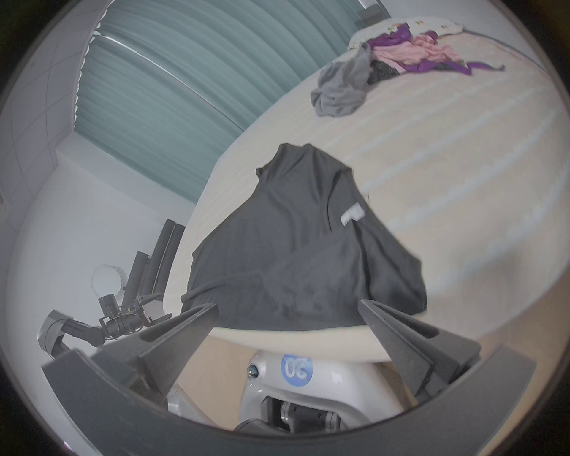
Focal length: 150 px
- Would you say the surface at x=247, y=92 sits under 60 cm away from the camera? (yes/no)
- No
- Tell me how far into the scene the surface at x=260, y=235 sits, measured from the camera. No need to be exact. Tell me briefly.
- Estimated at 31 cm.
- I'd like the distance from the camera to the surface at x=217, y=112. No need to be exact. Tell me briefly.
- About 129 cm.
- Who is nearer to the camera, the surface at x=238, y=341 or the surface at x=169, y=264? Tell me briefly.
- The surface at x=238, y=341 is the nearer one.
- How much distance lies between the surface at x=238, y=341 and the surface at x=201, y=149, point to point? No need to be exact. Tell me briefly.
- ~206 cm
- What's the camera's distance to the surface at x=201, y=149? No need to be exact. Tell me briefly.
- It's about 164 cm away.
